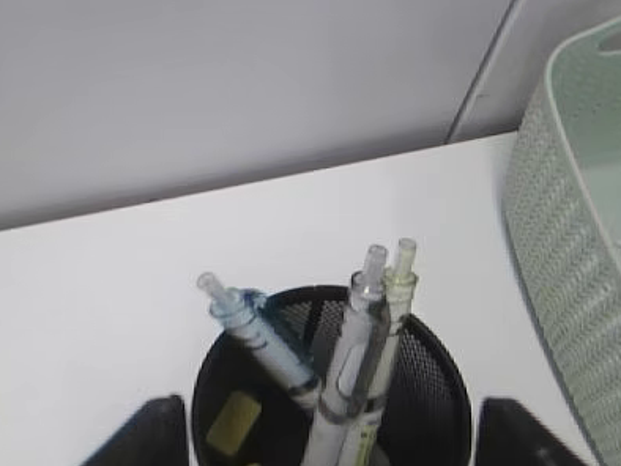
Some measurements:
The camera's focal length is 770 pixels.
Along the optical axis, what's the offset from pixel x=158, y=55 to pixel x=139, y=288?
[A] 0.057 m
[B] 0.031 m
A
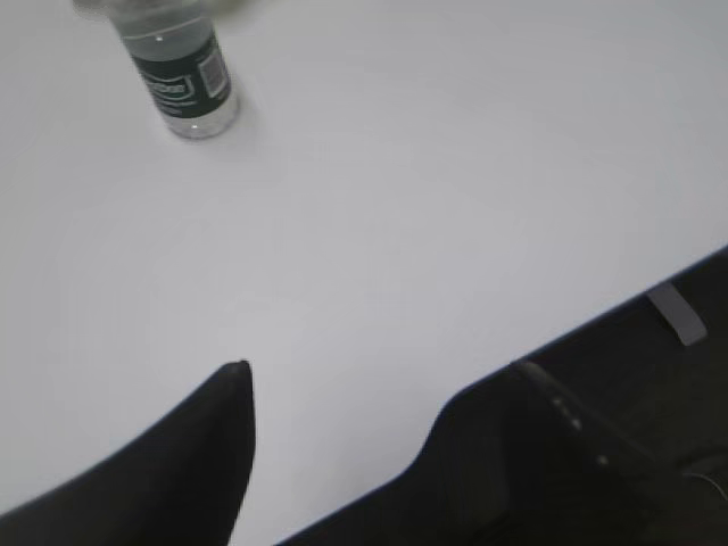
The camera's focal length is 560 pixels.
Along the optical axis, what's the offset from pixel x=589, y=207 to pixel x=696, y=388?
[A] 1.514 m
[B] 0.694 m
B
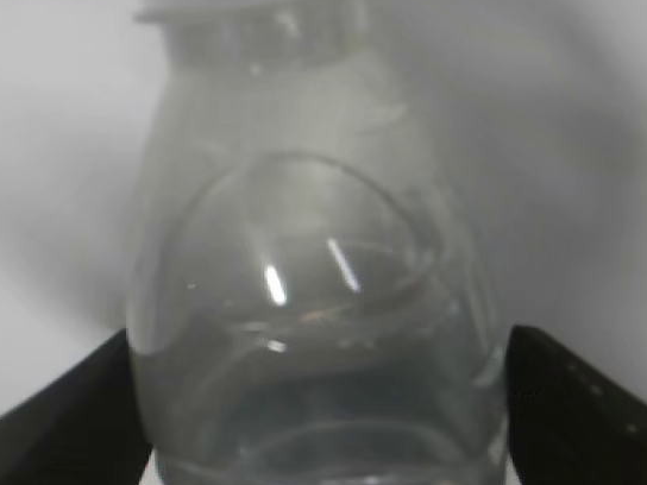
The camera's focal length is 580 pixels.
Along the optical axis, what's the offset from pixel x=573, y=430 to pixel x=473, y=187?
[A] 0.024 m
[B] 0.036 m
A
